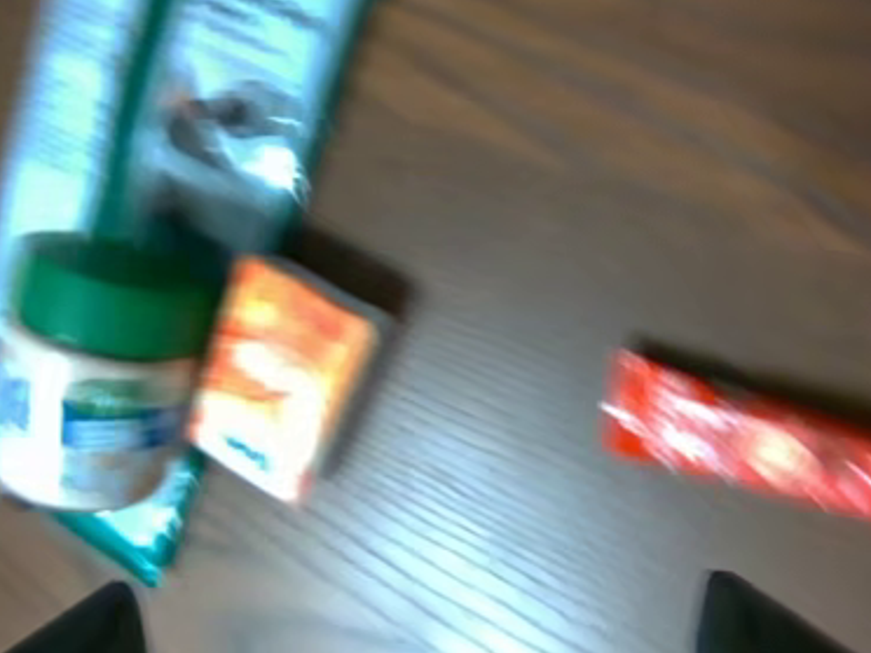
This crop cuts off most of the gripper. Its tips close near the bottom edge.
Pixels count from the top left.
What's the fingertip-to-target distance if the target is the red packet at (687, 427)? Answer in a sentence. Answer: The gap between the jaw tips and the red packet at (687, 427) is about 15.9 cm.
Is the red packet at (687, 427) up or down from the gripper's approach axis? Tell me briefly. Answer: It's down.
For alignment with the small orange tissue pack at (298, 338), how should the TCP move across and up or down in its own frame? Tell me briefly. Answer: Move the gripper 3.8 cm left and 2.6 cm down.
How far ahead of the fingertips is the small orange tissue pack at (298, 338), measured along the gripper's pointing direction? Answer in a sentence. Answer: Measured along the approach axis, the fingertips are short of the small orange tissue pack at (298, 338) by 16.6 cm.
